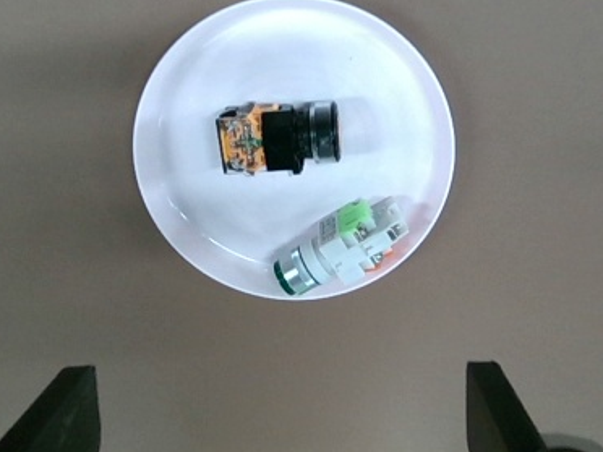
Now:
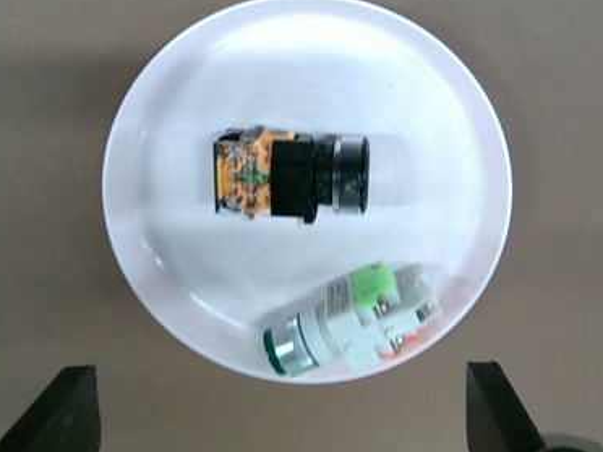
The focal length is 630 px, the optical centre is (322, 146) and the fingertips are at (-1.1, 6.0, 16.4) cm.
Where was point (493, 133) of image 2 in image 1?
[434, 88]
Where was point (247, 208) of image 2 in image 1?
[248, 167]
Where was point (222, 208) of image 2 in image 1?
[229, 169]
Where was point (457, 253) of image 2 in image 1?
[419, 185]
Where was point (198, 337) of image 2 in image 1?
[222, 273]
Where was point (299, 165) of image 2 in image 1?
[283, 130]
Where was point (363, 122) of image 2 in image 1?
[332, 90]
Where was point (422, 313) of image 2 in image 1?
[393, 233]
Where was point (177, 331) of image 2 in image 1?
[205, 269]
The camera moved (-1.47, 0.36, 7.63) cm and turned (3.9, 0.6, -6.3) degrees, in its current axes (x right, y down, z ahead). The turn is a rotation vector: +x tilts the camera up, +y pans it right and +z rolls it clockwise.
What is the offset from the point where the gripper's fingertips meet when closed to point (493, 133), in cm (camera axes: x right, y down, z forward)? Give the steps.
Match in image 1: (434, 88)
Lens distortion: small
Without the rotation = (434, 88) rotated by (-3.9, -0.6, 6.3) degrees = (430, 143)
Parallax in x = 430 - 493 = -63 px
Pixels from centre = 430 - 322 = 108 px
Depth = (focal length * move right - pixels from centre * move ahead) / parallax = (630 * (-1.47) - 108 * 7.63) / (-63) = (-926.1 - 824.04) / (-63) = -1750.14 / (-63) = 27.8 cm
Right of the camera = (x - centre x) * depth / focal length = (493 - 322) * 27.8 / 630 = 7.5 cm
Down from the camera = (y - centre y) * depth / focal length = (133 - 146) * 27.8 / 630 = -0.6 cm
From the fingertips = (right, down, depth) - fingertips = (7.5, -0.6, 27.8) - (-1.1, 6.0, 16.4) = (8.6, -6.6, 11.4) cm
Between the fingers? no
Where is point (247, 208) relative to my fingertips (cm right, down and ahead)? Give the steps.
Match in image 1: (248, 167)
Lens distortion: small
Without the rotation = (248, 167) rotated by (-3.9, -0.6, 6.3) degrees = (237, 201)
Parallax in x = 237 - 247 = -10 px
Pixels from centre = 237 - 322 = -85 px
Depth = (focal length * move right - pixels from centre * move ahead) / parallax = (630 * (-1.47) - (-85) * 7.63) / (-10) = (-926.1 - (-648.55)) / (-10) = -277.55 / (-10) = 27.8 cm
Right of the camera = (x - centre x) * depth / focal length = (247 - 322) * 27.8 / 630 = -3.3 cm
Down from the camera = (y - centre y) * depth / focal length = (208 - 146) * 27.8 / 630 = 2.7 cm
From the fingertips = (right, down, depth) - fingertips = (-3.3, 2.7, 27.8) - (-1.1, 6.0, 16.4) = (-2.2, -3.3, 11.4) cm
Between the fingers? no
